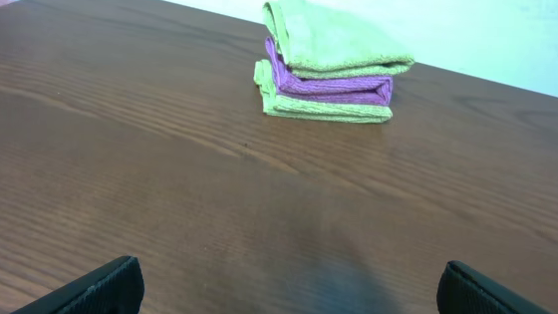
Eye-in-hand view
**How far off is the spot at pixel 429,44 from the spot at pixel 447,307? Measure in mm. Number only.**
566

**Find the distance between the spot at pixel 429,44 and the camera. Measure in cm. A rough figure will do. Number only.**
55

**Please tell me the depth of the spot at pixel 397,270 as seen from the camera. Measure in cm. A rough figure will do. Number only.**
26

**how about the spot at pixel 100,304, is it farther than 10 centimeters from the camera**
No

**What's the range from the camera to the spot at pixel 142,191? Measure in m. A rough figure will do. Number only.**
0.29

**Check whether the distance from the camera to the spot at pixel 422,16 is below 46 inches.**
Yes

